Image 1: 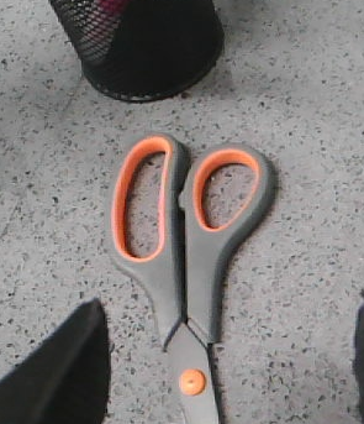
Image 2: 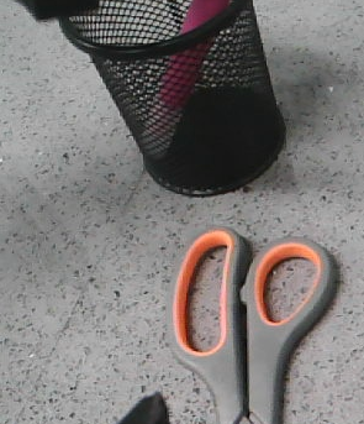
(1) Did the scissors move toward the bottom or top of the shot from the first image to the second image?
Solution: Bottom
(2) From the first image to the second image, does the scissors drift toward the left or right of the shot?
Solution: Right
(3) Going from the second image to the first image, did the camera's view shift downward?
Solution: Yes
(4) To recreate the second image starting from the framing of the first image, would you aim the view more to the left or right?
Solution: Left
